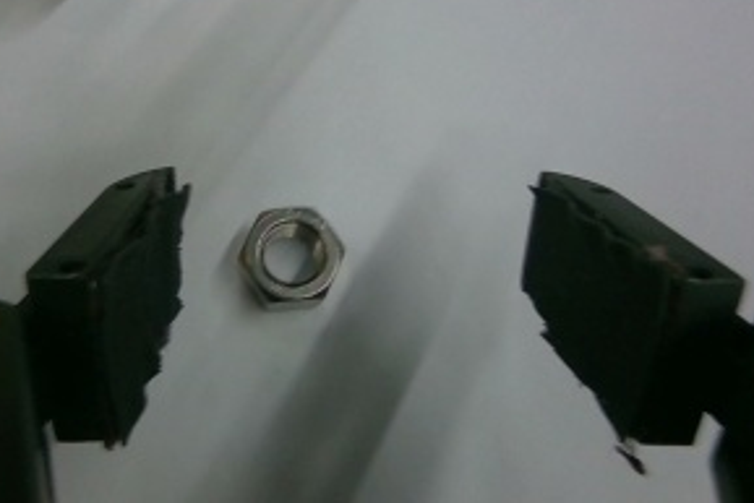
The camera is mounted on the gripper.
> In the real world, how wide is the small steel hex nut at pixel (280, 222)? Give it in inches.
0.9
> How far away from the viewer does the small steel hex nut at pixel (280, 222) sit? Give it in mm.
126
